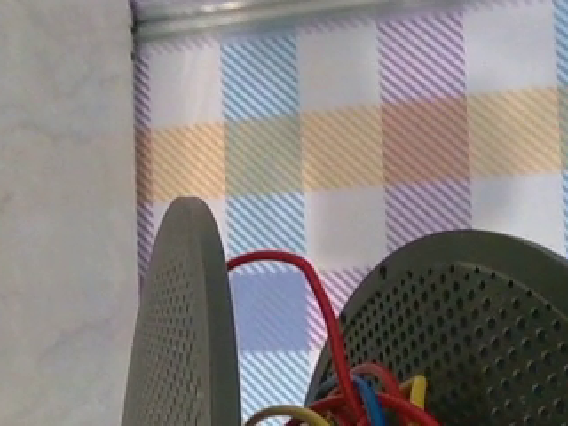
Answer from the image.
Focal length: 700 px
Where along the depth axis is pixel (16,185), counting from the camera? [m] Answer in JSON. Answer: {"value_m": 0.495}
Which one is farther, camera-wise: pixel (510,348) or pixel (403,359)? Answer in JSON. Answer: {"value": "pixel (403,359)"}
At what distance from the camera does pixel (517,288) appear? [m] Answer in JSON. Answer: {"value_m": 0.144}
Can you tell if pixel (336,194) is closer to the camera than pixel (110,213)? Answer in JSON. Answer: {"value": false}
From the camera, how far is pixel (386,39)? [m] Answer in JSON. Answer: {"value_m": 0.791}
